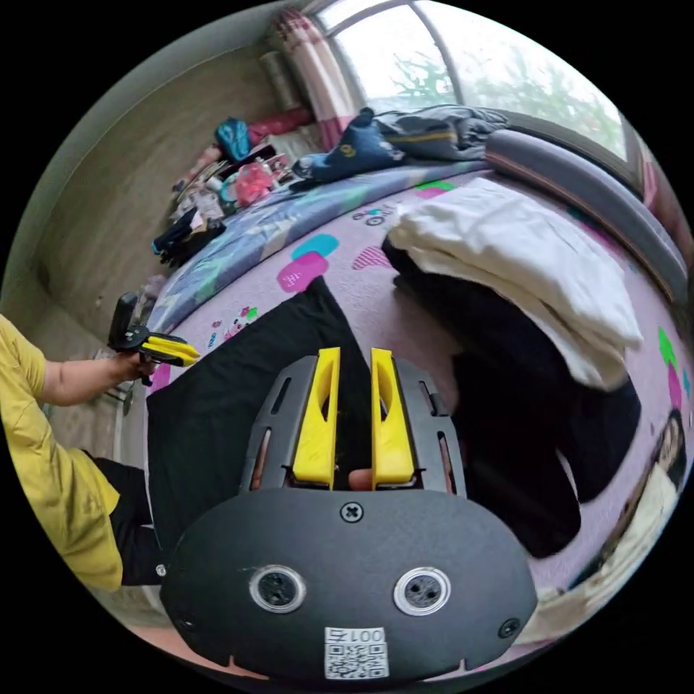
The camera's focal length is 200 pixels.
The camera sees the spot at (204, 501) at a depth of 25 centimetres.
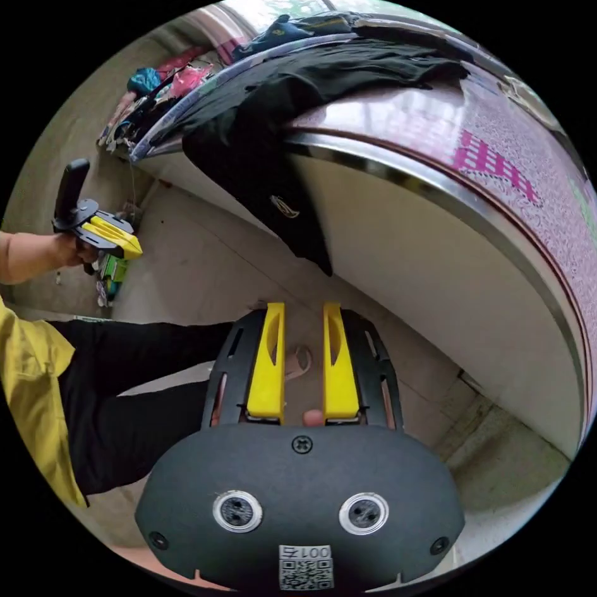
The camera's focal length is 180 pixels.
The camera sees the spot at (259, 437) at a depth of 4 centimetres.
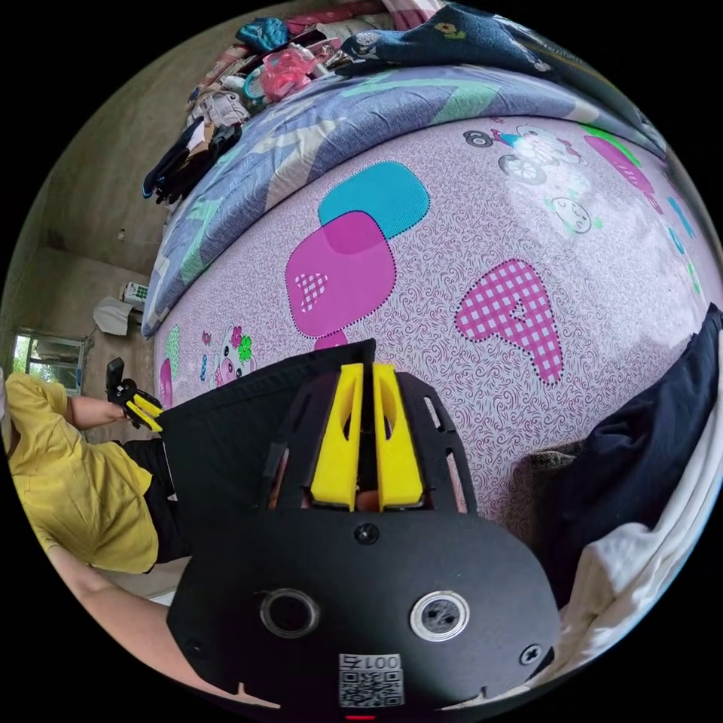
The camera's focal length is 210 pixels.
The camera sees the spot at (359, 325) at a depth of 20 centimetres.
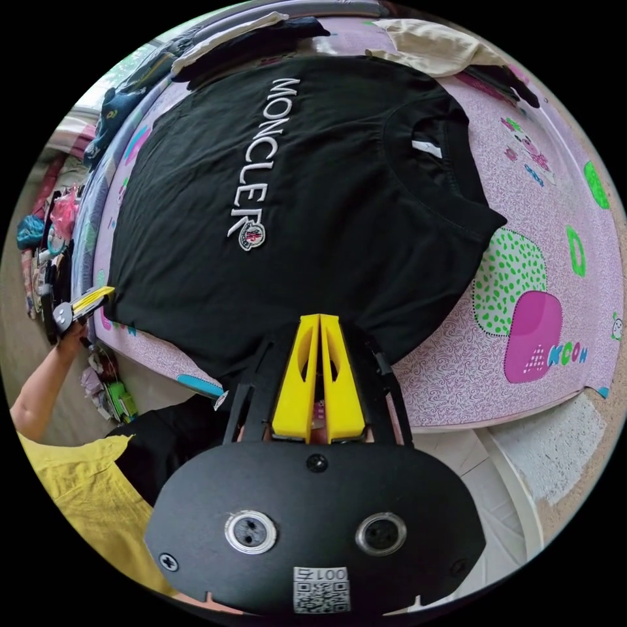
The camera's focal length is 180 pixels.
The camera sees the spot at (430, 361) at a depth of 18 centimetres.
